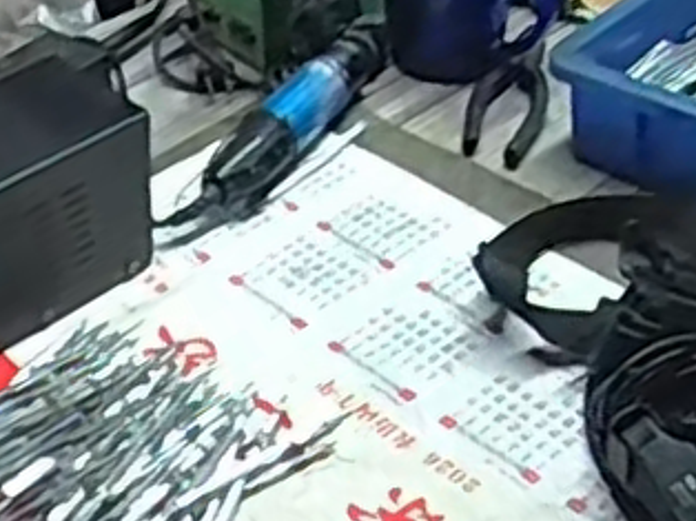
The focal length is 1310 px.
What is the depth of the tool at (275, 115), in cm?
85.2
